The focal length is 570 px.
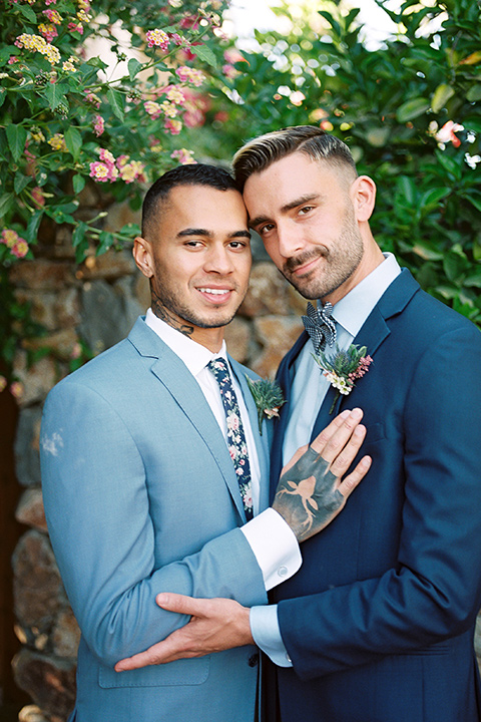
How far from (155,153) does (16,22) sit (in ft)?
2.31

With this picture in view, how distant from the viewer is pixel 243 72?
288 centimetres

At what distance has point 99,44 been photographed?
12.8 feet

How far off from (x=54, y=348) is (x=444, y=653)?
2.60 m

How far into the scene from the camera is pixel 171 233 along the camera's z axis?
2.00m

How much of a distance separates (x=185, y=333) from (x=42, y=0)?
4.03 feet

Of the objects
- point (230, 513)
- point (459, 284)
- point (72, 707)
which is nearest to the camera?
point (230, 513)

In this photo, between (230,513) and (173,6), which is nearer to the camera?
(230,513)

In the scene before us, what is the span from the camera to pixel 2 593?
3.51m

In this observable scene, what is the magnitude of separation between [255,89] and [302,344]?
1.50 m

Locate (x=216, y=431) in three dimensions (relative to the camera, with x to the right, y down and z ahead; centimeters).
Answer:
(-8, 23, 186)

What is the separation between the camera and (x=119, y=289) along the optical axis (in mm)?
3291

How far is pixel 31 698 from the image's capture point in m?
3.47

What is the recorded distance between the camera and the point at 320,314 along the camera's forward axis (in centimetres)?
197

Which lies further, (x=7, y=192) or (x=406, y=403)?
(x=7, y=192)

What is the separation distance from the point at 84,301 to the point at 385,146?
6.08ft

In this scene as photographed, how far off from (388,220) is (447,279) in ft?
1.33

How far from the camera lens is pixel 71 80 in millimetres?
1706

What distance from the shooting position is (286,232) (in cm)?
190

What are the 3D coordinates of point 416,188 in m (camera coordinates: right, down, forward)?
(0.74, -0.73, 2.42)

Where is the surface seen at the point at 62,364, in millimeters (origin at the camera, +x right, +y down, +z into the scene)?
(-1065, 21, 3420)

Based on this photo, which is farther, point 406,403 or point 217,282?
point 217,282

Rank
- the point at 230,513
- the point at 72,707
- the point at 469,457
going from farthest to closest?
the point at 72,707, the point at 230,513, the point at 469,457
